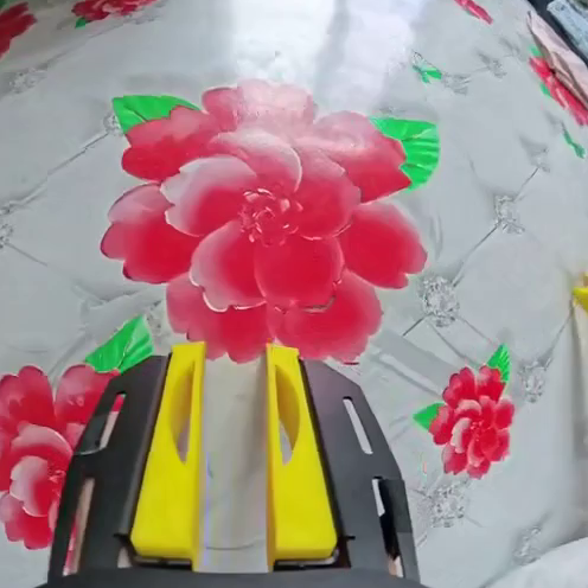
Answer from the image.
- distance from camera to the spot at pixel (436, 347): 18.2 cm
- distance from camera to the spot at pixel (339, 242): 18.0 cm
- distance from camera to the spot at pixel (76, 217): 15.1 cm
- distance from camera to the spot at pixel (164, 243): 15.9 cm
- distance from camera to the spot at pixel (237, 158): 17.8 cm
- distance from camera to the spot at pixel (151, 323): 14.9 cm
